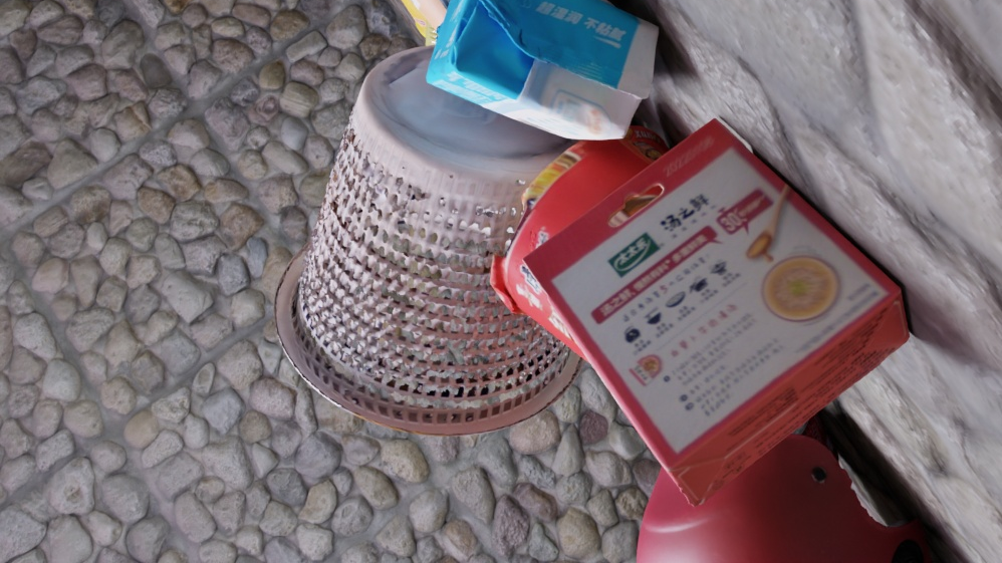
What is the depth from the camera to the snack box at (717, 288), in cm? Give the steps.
Edges: (631, 178), (810, 418)
Real size across the view ≈ 12.9 cm
Apparent size = √((810 - 631)² + (418 - 178)²) = 299 px
Focal length ≈ 920 px
Depth = focal length · real size / apparent size = 920 · 12.9 / 299 = 39.7 cm
